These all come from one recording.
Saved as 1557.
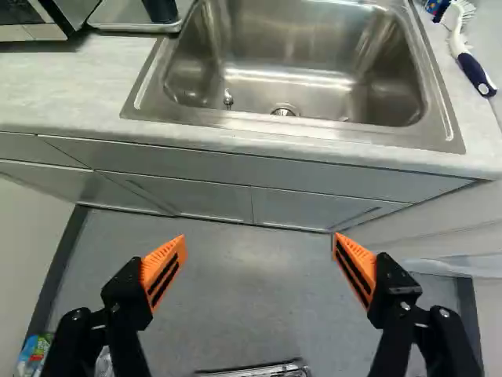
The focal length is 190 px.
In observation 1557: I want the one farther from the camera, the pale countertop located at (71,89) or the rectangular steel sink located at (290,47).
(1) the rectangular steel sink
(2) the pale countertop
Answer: 1
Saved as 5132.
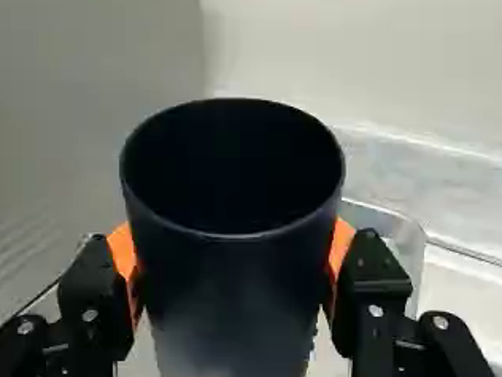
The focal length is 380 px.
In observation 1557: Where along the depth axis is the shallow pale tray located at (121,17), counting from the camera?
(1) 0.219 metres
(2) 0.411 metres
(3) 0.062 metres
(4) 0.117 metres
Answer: 2
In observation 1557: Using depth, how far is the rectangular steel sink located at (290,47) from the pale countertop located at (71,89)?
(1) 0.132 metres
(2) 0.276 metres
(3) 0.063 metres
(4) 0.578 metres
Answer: 4
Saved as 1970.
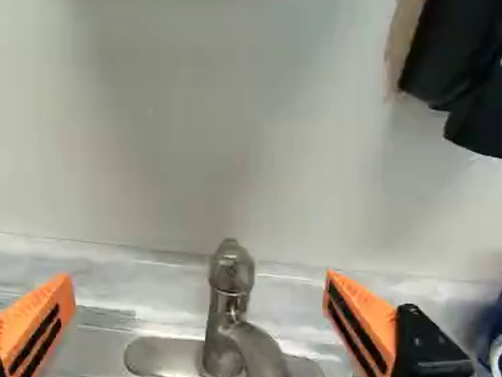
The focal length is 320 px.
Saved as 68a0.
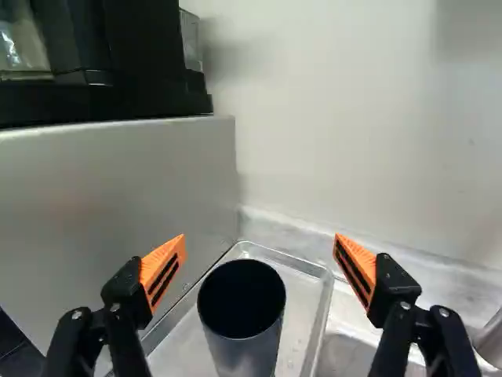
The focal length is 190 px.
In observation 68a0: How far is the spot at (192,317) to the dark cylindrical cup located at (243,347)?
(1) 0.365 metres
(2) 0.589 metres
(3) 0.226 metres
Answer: 3
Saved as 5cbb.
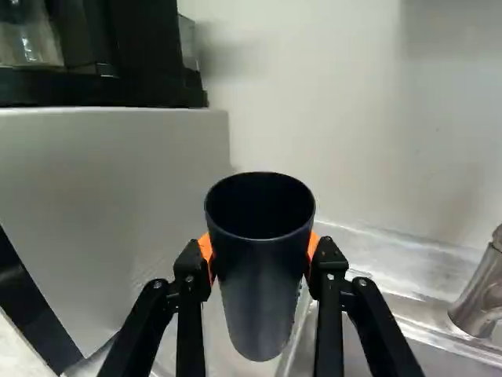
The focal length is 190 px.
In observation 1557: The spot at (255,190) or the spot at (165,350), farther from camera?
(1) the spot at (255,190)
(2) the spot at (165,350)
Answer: 2
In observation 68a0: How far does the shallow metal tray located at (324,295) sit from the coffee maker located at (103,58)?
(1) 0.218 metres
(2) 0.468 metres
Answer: 2
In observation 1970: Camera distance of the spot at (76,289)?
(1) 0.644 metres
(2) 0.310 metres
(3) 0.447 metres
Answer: 3
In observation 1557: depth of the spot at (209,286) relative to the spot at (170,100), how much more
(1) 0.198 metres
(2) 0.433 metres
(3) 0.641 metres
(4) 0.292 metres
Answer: 3
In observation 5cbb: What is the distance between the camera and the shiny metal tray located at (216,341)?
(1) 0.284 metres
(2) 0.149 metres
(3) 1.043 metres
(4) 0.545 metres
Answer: 1
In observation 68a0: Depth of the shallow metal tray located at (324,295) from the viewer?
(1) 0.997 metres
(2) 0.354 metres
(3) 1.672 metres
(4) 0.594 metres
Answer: 2
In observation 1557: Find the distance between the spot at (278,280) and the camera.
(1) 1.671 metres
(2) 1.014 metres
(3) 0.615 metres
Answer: 2
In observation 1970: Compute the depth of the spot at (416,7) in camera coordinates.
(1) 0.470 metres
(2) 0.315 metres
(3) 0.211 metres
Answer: 2
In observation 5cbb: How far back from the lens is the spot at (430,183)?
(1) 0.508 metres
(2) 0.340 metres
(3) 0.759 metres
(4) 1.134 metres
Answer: 2
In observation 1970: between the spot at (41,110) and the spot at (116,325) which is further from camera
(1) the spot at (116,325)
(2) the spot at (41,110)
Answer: 1
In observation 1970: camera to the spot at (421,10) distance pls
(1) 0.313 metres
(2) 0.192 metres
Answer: 1
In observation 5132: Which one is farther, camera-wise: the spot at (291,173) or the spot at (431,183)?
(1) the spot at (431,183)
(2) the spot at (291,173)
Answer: 1
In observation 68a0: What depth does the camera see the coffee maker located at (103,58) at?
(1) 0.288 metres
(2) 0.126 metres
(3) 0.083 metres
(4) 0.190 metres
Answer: 4
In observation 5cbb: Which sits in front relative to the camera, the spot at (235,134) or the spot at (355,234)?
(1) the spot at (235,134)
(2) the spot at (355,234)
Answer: 2
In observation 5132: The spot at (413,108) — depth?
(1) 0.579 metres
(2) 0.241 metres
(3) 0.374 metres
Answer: 3
